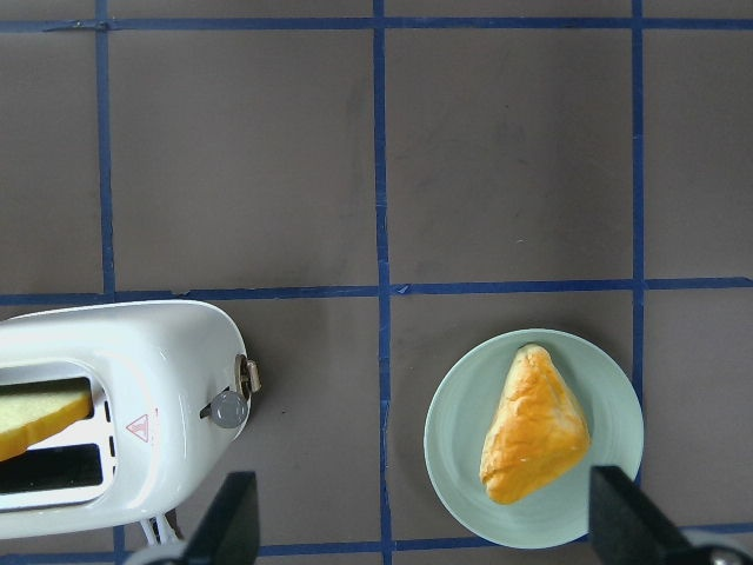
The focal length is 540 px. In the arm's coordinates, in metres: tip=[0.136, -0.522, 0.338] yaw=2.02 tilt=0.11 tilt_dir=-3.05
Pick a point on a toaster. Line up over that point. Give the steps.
Toaster: at (119, 354)
Going straight down, the gripper lands at: (379, 350)
Gap right in the picture ~ -0.163 m
Gap up in the picture ~ 0.019 m
Picture right, in the arm's axes = (cos(yaw), sin(yaw)) = (cos(2.02), sin(2.02)) = (-0.434, 0.901)
Picture up, in the arm's axes = (-sin(yaw), cos(yaw)) = (-0.901, -0.434)
Move = gap right * picture right + gap up * picture up = -0.163 * (-0.434, 0.901) + 0.019 * (-0.901, -0.434) = (0.054, -0.155) m
Goal = tip + move = (0.136, -0.522) + (0.054, -0.155) = (0.190, -0.677) m
Distance to move = sqrt(0.054**2 + (-0.155)**2) = 0.164 m
Lined up before moving (within 0.02 m)? 0.164 >= 0.02, so no
